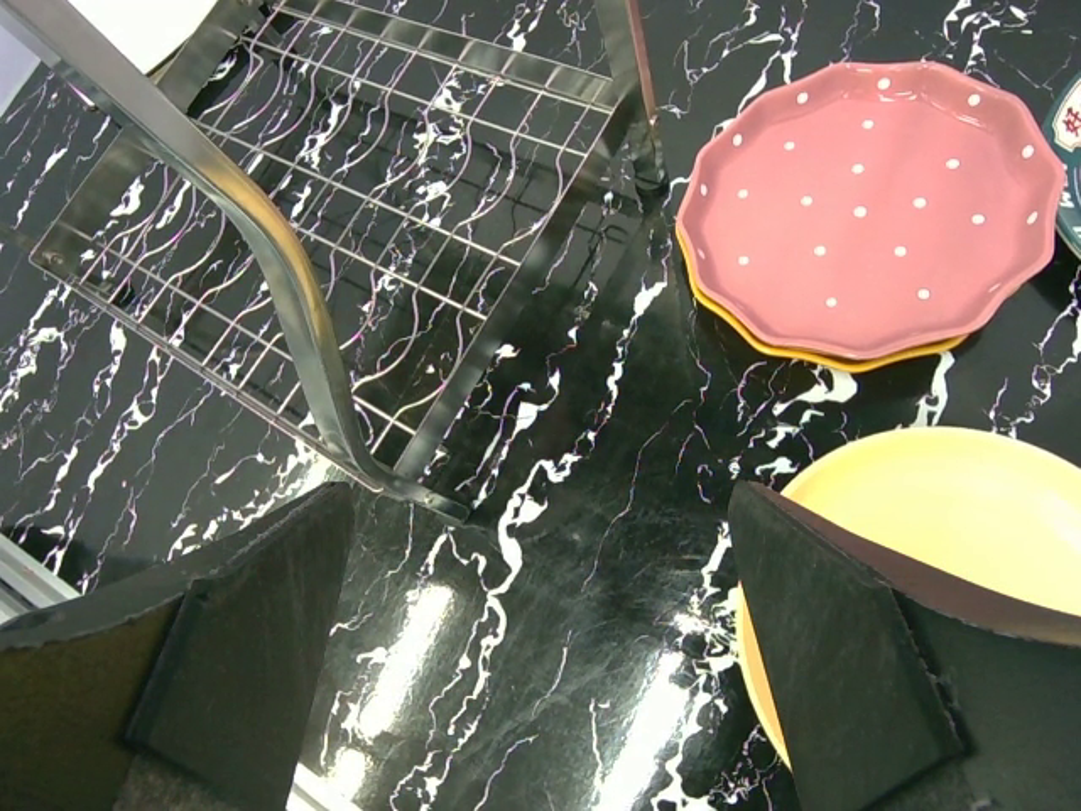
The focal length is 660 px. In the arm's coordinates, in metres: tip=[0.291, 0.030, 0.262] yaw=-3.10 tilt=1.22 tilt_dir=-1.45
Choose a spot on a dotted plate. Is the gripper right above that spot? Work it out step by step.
Dotted plate: pixel (862, 203)
Going straight down, the gripper lands at: (647, 589)
Error right in the picture ~ 0.142 m
Error up in the picture ~ 0.211 m
Picture right, in the arm's axes = (cos(yaw), sin(yaw)) = (cos(-3.10), sin(-3.10)) = (-0.999, -0.042)
Picture up, in the arm's axes = (-sin(yaw), cos(yaw)) = (0.042, -0.999)
Move = error right * picture right + error up * picture up = 0.142 * (-0.999, -0.042) + 0.211 * (0.042, -0.999) = (-0.133, -0.217) m
Goal = tip + move = (0.291, 0.030) + (-0.133, -0.217) = (0.158, -0.187) m
Distance to move = sqrt((-0.133)**2 + (-0.217)**2) = 0.255 m
Lined up (within 0.02 m)? 0.255 >= 0.02, so no
